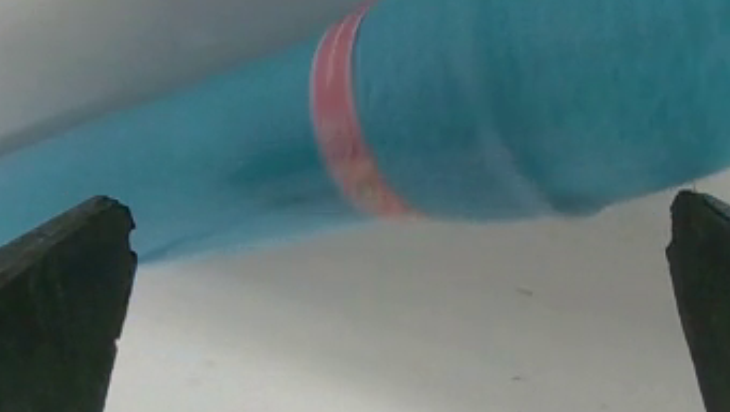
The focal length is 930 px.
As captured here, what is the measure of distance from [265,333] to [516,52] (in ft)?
0.459

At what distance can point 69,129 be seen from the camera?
8.54 inches

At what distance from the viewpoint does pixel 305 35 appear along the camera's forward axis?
178 millimetres

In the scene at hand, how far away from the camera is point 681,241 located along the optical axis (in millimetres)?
144

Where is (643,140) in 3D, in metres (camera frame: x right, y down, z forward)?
(0.038, -0.009, 0.124)

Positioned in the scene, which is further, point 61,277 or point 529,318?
point 529,318

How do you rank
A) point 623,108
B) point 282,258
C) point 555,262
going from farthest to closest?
1. point 282,258
2. point 555,262
3. point 623,108

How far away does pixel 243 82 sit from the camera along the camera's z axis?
0.180m

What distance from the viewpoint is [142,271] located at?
246 millimetres

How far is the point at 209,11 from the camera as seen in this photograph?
182mm

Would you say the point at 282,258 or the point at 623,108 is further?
the point at 282,258

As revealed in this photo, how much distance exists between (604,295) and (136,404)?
0.519ft

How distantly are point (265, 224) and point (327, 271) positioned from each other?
0.042 meters

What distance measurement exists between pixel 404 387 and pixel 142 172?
92 millimetres

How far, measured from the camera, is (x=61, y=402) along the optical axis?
0.405ft

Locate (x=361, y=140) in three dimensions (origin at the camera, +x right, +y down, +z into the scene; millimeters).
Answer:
(0, -11, 146)

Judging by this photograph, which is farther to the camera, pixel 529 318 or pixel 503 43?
pixel 529 318

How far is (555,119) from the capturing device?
125 millimetres

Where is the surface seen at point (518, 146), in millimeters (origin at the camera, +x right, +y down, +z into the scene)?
(22, -9, 130)

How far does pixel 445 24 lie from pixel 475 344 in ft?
0.354

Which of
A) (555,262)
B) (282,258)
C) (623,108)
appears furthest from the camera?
(282,258)

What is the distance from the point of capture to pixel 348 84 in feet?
0.479

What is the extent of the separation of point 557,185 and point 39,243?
71 mm
